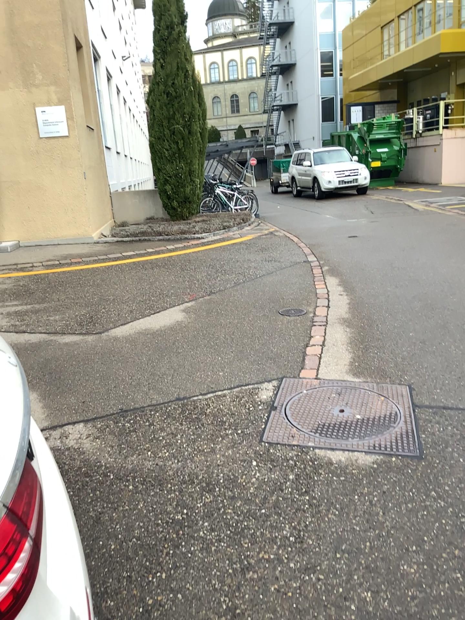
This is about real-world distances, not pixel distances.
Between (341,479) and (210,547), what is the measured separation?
71 cm

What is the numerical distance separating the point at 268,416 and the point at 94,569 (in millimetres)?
1326

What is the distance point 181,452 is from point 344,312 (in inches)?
96.7

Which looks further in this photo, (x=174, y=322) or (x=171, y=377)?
(x=174, y=322)

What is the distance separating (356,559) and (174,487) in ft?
2.88

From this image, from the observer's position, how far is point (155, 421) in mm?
3010

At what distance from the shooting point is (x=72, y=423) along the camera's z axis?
3023mm

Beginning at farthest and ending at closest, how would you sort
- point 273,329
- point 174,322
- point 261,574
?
point 174,322
point 273,329
point 261,574

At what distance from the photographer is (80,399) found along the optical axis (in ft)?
10.8

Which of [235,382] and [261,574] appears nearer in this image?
[261,574]

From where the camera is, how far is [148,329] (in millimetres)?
4523

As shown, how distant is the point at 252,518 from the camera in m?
2.20

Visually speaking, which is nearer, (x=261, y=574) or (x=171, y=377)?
(x=261, y=574)

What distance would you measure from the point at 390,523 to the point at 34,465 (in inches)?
60.0

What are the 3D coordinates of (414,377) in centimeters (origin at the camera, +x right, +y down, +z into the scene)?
(121, 49, 340)

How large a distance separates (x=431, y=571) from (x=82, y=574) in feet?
4.24

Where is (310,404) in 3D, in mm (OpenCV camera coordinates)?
(477, 615, 3125)

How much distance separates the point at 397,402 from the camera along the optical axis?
3.08 metres

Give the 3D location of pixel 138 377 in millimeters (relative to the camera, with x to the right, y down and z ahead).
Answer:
(-646, 516, 3561)

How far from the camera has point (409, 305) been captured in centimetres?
466

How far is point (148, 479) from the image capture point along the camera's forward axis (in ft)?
8.14

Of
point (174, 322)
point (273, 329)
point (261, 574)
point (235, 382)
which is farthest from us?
point (174, 322)

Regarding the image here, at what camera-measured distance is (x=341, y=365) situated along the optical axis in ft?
12.0
